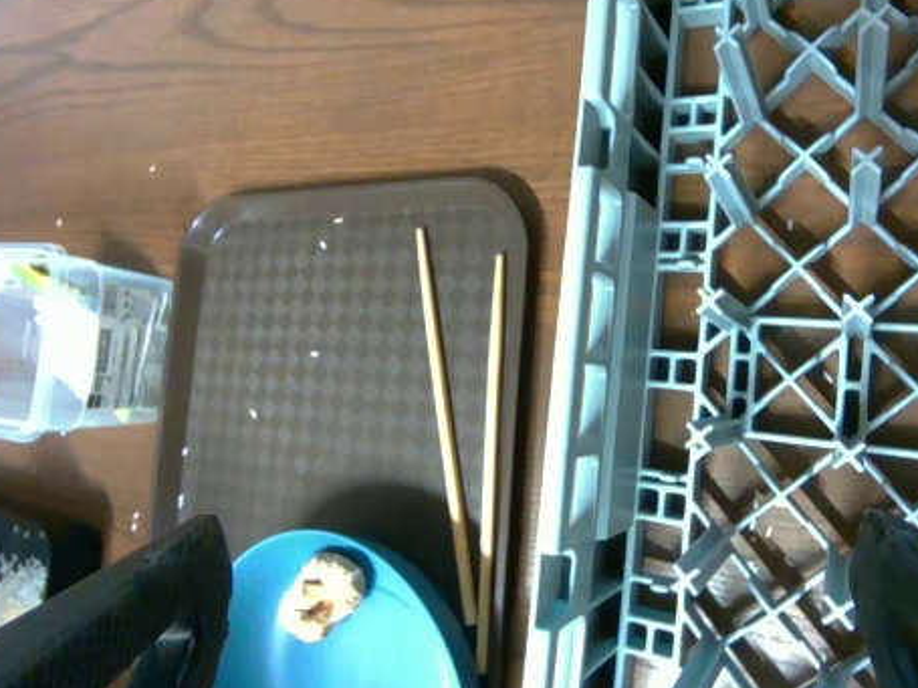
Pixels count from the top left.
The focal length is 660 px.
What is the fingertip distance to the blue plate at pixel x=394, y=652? 34.6 cm
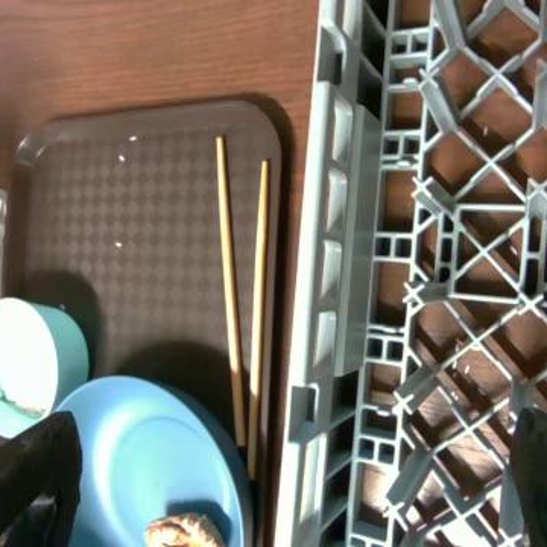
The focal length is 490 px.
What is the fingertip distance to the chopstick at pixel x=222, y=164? 31.7 cm
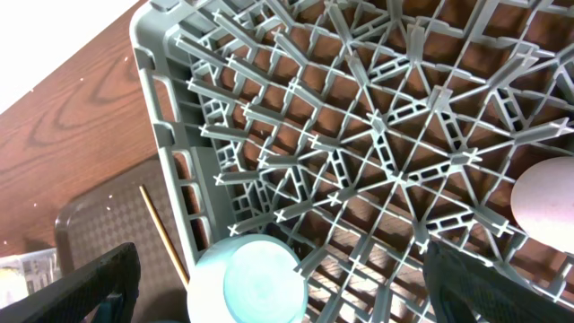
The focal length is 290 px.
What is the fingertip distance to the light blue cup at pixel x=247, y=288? 18.3 cm
